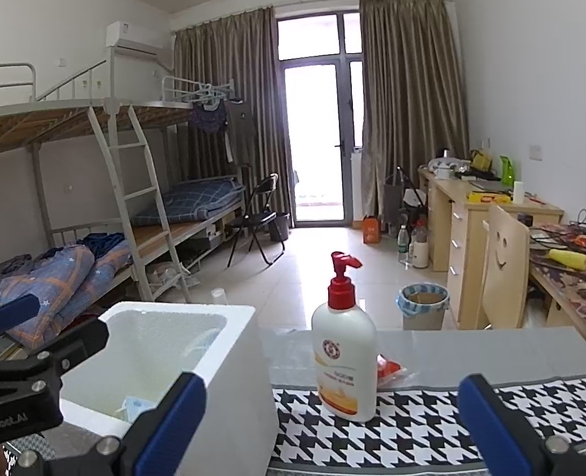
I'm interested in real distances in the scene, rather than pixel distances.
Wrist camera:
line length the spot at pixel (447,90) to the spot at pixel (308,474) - 3.6 m
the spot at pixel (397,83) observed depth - 3.0 m
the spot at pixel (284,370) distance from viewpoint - 0.4 m
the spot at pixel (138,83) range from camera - 3.1 m
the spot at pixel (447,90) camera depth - 2.9 m
